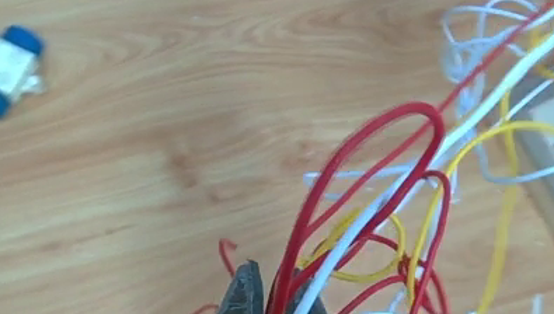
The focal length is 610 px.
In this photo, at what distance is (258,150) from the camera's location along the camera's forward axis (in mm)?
452

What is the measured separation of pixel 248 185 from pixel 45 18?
0.191 m

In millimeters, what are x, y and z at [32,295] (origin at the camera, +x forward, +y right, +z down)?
(395, -162, 92)

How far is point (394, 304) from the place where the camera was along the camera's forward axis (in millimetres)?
432

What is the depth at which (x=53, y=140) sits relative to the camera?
0.426 m

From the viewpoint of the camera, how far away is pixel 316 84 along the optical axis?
0.475 m

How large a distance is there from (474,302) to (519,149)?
12.4cm

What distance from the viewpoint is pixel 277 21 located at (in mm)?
484

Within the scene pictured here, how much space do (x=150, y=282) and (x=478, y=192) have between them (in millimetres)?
260

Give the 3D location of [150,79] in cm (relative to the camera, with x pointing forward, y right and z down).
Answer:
(45.2, -9.3, -5.6)

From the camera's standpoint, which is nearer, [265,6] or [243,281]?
[243,281]

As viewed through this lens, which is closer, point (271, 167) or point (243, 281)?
point (243, 281)

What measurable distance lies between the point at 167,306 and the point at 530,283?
0.278m

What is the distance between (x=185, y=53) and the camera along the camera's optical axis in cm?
46.2

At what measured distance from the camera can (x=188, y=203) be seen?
1.415 ft

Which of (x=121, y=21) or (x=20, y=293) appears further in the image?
(x=121, y=21)

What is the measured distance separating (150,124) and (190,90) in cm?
3.9

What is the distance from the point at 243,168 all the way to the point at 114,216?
0.320 ft

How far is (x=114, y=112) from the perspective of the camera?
440mm

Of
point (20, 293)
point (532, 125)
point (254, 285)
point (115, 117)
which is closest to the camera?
point (254, 285)

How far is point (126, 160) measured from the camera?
1.417ft

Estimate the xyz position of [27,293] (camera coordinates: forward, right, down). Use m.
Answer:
(0.395, -0.165, 0.091)

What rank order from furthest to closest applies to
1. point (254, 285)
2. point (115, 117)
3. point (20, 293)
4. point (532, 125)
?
point (532, 125) > point (115, 117) > point (20, 293) > point (254, 285)
